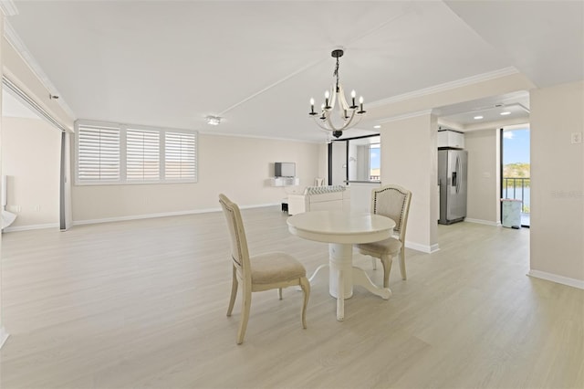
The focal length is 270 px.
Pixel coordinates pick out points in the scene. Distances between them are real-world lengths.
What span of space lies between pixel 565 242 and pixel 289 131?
21.2 ft

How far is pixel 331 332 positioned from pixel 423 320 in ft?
2.60

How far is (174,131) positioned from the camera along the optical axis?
7.51 m

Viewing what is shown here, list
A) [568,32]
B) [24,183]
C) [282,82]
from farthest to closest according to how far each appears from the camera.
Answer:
[24,183]
[282,82]
[568,32]

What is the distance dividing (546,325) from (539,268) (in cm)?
131

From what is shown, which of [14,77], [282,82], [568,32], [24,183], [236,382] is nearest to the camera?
[236,382]

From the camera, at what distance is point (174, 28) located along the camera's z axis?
233 cm

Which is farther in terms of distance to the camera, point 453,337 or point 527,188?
point 527,188

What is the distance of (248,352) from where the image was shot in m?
1.80

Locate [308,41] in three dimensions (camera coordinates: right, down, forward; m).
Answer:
(0.16, -1.45, 2.53)

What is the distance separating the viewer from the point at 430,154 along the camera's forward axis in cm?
395

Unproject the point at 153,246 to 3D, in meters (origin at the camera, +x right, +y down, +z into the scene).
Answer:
(-2.30, 0.86, 4.44)

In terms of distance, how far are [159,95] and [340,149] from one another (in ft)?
23.0

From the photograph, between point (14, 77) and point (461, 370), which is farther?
point (14, 77)

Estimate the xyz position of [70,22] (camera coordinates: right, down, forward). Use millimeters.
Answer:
(-1858, -1444, 2242)

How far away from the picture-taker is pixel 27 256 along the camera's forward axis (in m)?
3.85

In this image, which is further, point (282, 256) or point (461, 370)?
point (282, 256)

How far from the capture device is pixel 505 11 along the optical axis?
1.57m

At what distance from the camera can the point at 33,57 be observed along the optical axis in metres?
2.86

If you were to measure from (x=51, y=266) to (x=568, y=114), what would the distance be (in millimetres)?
6315

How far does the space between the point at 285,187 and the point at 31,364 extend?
8464 mm

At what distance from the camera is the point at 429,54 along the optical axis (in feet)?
8.95

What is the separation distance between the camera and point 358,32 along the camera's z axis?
236 centimetres
